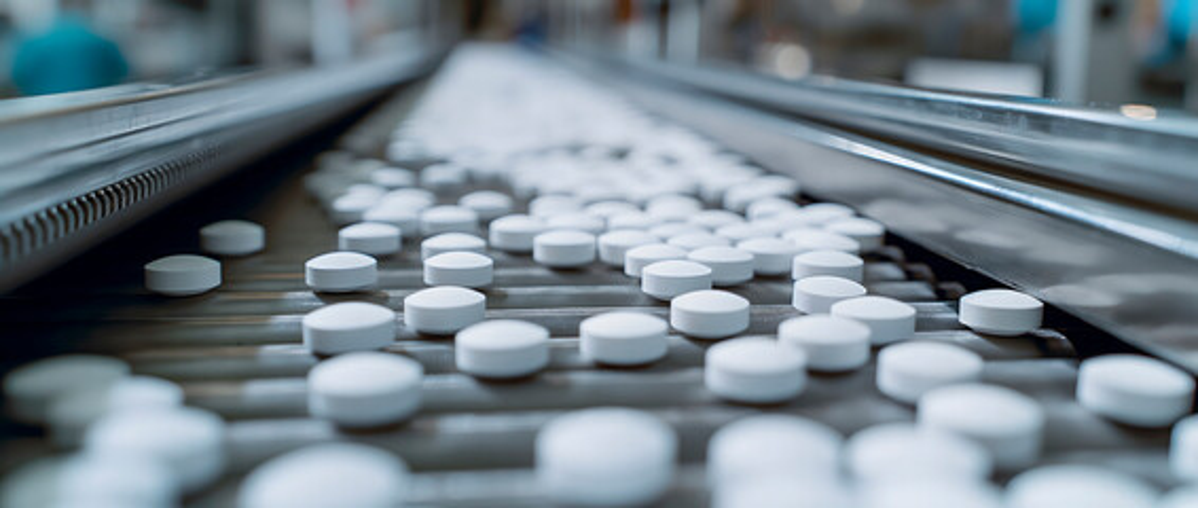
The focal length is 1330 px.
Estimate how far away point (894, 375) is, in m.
0.11
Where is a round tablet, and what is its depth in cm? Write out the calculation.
Pixel: (913, 456)
Edges: (845, 451), (991, 462)
Apparent size = sqrt((991 - 845)^2 + (462 - 451)^2) = 146 px
True size ≈ 1.0 cm
Distance from the camera = focal length * true size / apparent size = 1330 * 1.0 / 146 = 9.1 cm
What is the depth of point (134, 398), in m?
0.10
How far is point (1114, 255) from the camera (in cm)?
11.7
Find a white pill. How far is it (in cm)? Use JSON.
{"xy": [166, 441], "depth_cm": 9.3}
